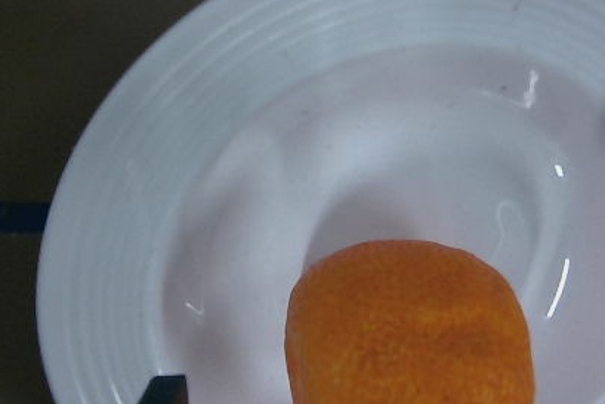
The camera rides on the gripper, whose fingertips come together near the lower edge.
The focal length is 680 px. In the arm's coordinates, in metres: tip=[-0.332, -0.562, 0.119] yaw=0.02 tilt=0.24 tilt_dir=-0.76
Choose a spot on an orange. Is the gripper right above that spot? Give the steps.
Orange: pixel (409, 347)
Going straight down, the gripper lands at: (346, 280)
Error right in the picture ≈ 0.016 m
Error up in the picture ≈ -0.015 m
Picture right, in the arm's axes = (cos(yaw), sin(yaw)) = (cos(0.02), sin(0.02)) = (1.000, 0.020)
Picture up, in the arm's axes = (-sin(yaw), cos(yaw)) = (-0.020, 1.000)
Move = error right × picture right + error up × picture up = 0.016 × (1.000, 0.020) + (-0.015) × (-0.020, 1.000) = (0.016, -0.015) m
Goal = tip + move = (-0.332, -0.562) + (0.016, -0.015) = (-0.316, -0.577) m
Length of the move = √(0.016² + (-0.015)²) = 0.022 m
Lined up (within 0.02 m)? 0.022 ≥ 0.02, so no
